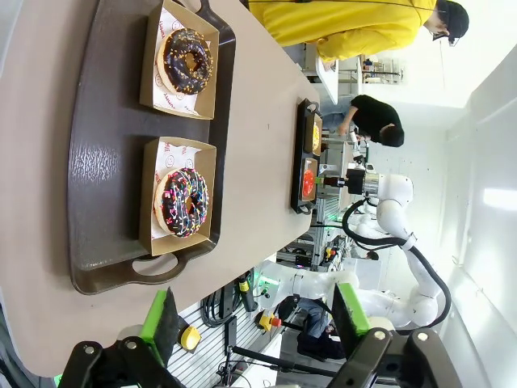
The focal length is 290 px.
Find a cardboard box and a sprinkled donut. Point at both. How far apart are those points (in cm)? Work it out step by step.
Cardboard box: at (166, 244), depth ≈ 37.5 cm
Sprinkled donut: at (182, 185), depth ≈ 36.8 cm
Gap across the image ≈ 8.2 cm
Depth gap = 37.5 − 36.8 = 0.7 cm
Total distance = √(gap across the image² + depth gap²) = √(8.2² + 0.7²) = 8.2 cm
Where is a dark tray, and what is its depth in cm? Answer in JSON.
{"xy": [111, 127], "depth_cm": 29.6}
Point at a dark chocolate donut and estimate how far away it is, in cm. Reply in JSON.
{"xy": [186, 40], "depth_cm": 33.3}
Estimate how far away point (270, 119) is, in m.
0.721
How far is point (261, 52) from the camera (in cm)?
63.2
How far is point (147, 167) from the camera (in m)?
0.338
